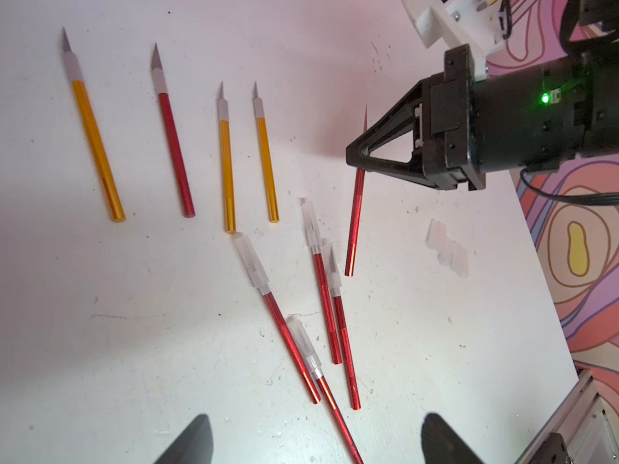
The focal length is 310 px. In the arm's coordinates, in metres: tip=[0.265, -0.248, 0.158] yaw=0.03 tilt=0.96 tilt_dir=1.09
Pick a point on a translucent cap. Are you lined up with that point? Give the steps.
Translucent cap: pixel (243, 244)
Going straight down, the gripper lands at: (198, 400)
Offset right in the image ≈ 0.020 m
Offset up in the image ≈ 0.106 m
Image right, in the arm's axes = (cos(yaw), sin(yaw)) = (cos(0.03), sin(0.03)) = (1.000, 0.030)
Image up, in the arm's axes = (-sin(yaw), cos(yaw)) = (-0.030, 1.000)
Move = offset right * image right + offset up * image up = 0.020 * (1.000, 0.030) + 0.106 * (-0.030, 1.000) = (0.017, 0.107) m
Goal = tip + move = (0.265, -0.248) + (0.017, 0.107) = (0.282, -0.141) m
Distance to move = sqrt(0.017^2 + 0.107^2) = 0.108 m
Lined up (within 0.02 m)? 0.108 >= 0.02, so no
